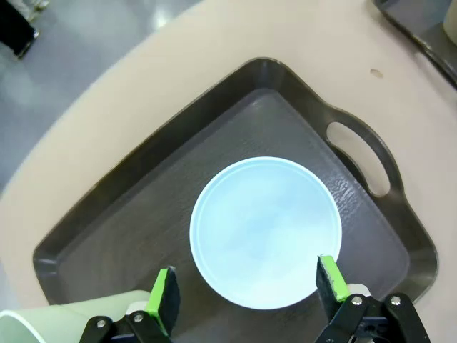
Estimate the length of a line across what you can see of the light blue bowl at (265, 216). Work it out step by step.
Real span ≈ 11.3 cm
Edges: (221, 295), (307, 169)
Apparent span = √((307 − 221)² + (295 − 169)²) = 153 px
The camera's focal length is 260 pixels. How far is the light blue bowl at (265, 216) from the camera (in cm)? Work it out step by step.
Depth = focal length × real span ÷ apparent span = 260 × 11.3 ÷ 153 = 19.2 cm
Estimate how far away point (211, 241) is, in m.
0.193
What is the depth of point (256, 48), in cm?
28.0
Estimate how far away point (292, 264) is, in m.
0.178
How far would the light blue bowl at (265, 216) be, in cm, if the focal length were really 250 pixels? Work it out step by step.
Depth = focal length × real span ÷ apparent span = 250 × 11.3 ÷ 153 = 18.5 cm
